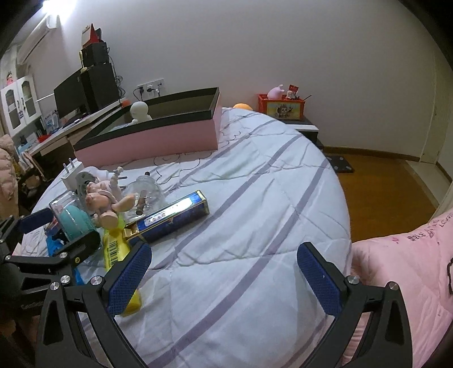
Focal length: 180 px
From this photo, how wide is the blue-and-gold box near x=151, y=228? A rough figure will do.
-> 0.02 metres
